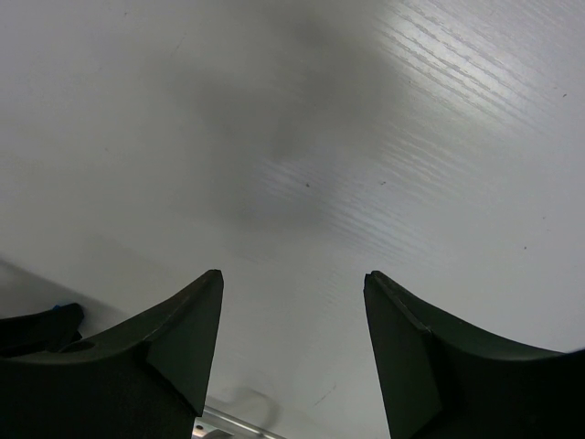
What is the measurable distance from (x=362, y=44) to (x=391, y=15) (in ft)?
0.05

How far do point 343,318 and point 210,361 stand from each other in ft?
0.44

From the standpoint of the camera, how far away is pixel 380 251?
215 mm

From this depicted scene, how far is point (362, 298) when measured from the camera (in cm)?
23.6

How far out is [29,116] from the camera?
201 millimetres

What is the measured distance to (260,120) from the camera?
185 millimetres

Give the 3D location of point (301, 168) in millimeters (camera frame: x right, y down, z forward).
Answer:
(1, -30, 196)

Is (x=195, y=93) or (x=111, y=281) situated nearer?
(x=195, y=93)

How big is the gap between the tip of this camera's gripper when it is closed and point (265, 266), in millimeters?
86

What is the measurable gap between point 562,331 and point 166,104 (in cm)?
27.5

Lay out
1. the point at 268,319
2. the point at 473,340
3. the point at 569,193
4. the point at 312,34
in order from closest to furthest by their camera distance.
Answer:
the point at 473,340, the point at 312,34, the point at 569,193, the point at 268,319

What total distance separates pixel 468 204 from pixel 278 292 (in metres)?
0.13

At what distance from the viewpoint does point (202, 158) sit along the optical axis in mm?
200

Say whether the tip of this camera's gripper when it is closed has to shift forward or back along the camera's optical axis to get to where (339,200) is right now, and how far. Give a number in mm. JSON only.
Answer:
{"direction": "forward", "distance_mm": 53}

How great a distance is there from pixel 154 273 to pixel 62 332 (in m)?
0.08

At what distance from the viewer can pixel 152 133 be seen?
19.7 cm

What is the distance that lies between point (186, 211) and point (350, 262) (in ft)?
0.34

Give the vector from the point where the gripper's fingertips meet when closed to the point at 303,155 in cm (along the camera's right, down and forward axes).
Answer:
(0.5, -5.8, 4.3)

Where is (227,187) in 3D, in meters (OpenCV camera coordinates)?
(-0.041, -0.021, 0.207)

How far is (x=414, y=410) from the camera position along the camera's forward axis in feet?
0.29

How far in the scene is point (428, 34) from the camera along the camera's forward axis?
6.16 inches

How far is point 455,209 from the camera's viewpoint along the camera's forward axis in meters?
0.20

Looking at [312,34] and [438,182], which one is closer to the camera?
[312,34]

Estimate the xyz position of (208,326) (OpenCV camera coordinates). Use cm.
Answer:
(-3.2, 3.6, 12.6)

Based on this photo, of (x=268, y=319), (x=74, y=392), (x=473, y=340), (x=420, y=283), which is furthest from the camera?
(x=268, y=319)

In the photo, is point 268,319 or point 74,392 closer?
point 74,392

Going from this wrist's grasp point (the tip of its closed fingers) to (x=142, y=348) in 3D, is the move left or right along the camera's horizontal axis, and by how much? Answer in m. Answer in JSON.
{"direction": "left", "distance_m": 0.029}
